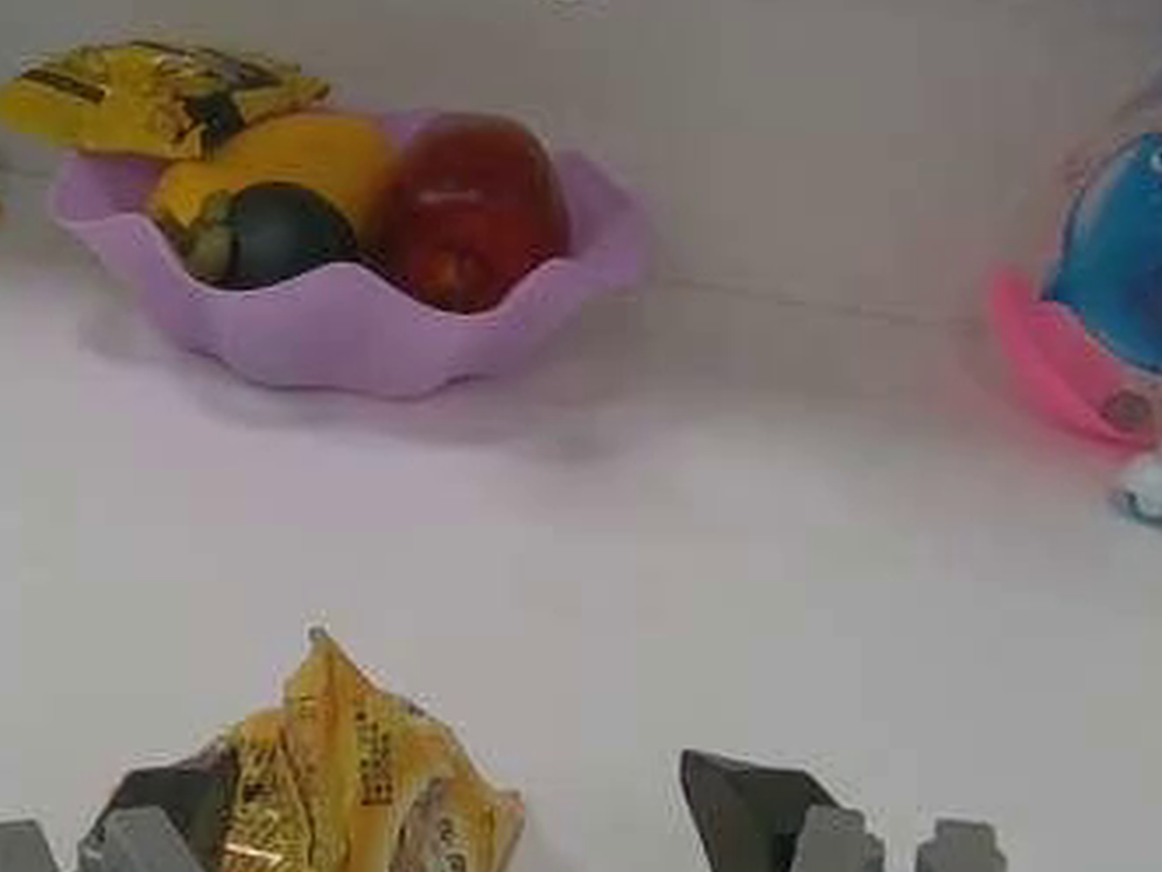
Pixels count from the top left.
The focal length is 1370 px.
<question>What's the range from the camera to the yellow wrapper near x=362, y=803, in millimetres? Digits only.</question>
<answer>226</answer>
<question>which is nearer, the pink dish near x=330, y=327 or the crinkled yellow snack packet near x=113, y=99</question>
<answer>pink dish</answer>
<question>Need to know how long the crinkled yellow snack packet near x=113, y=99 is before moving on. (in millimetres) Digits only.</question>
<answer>101</answer>
